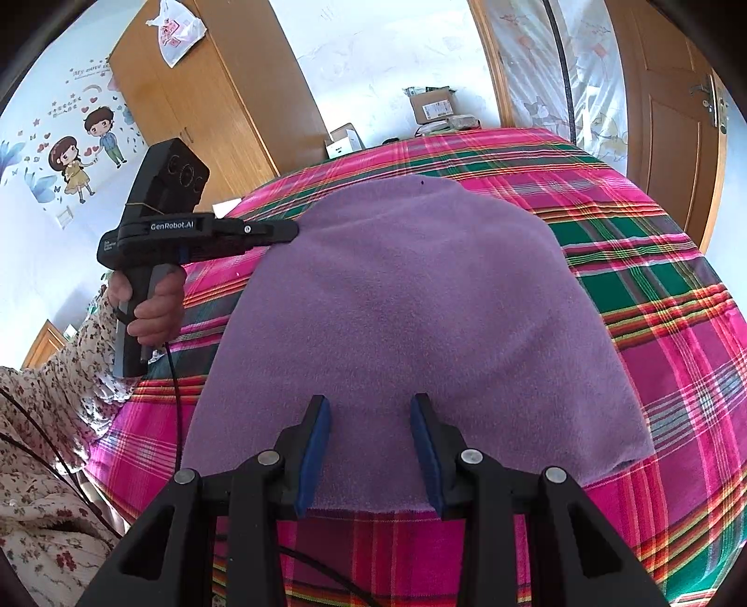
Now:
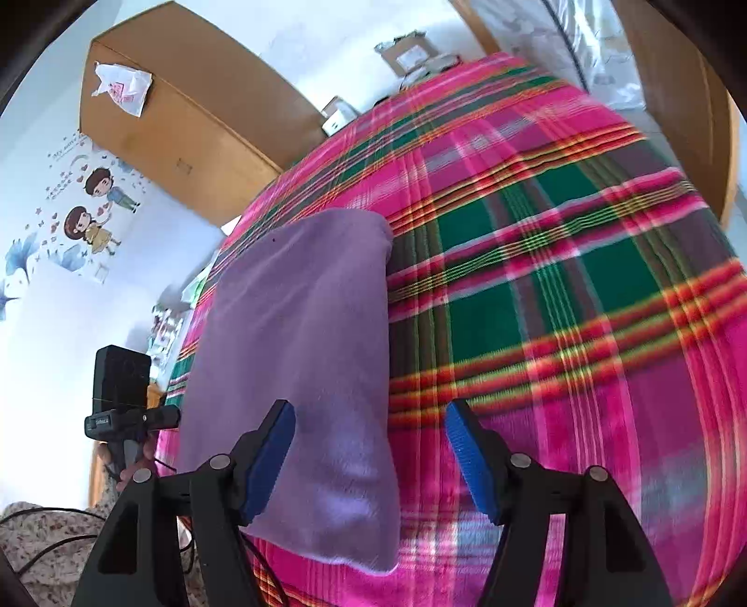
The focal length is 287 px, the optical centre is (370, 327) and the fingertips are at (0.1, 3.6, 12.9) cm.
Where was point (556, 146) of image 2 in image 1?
[616, 205]
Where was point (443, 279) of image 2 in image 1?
[569, 262]
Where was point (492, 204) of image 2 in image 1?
[585, 226]
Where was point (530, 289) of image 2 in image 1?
[629, 278]
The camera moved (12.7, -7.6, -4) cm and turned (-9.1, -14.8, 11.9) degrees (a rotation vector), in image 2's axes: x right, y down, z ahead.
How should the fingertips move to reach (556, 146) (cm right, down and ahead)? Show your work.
Same point in image 1: (616, 205)
Lens distortion: too large to triangulate
Depth: about 13.8 cm
Right of the camera: about 13.1 cm
Down from the camera: about -12.6 cm
From the fingertips = (right, down, depth) - fingertips = (13.1, -12.6, 13.8) - (0.1, 3.6, 12.9) = (13.0, -16.2, 0.9) cm
Is that point where the fingertips would close? no
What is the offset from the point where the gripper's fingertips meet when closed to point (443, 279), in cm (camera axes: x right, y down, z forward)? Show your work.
Same point in image 1: (569, 262)
Lens distortion: too large to triangulate
Depth: about 15.5 cm
Right of the camera: about 4.1 cm
Down from the camera: about -2.7 cm
From the fingertips = (right, down, depth) - fingertips = (4.1, -2.7, 15.5) - (0.1, 3.6, 12.9) = (4.0, -6.3, 2.6) cm
Is that point where the fingertips would close? no
